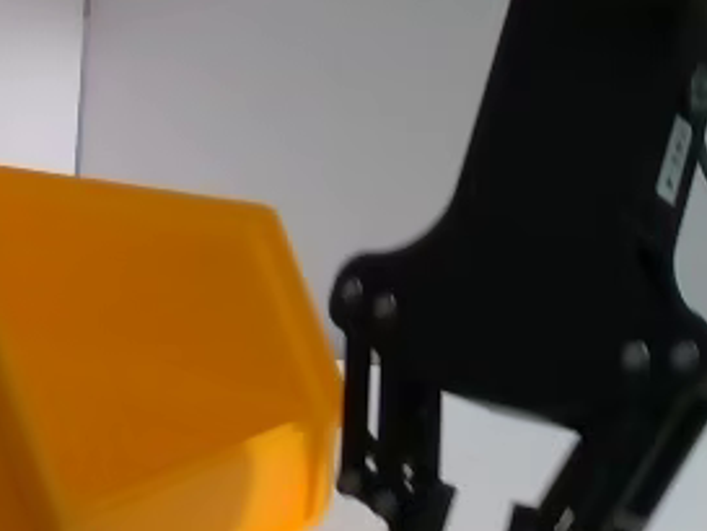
> is pixel x=257, y=400 closer than 300 mm to the camera
Answer yes or no.
No.
> Determine whether pixel x=270, y=97 is positioned farther from the camera than pixel x=423, y=519. Answer yes or no.
Yes.
> Which is at a greater distance from the camera, pixel x=286, y=426 or pixel x=436, y=187?
pixel x=436, y=187
> How distant is pixel x=677, y=58 from pixel x=286, y=426? Report lengths in mm. No need to be exact. Digits only.
194
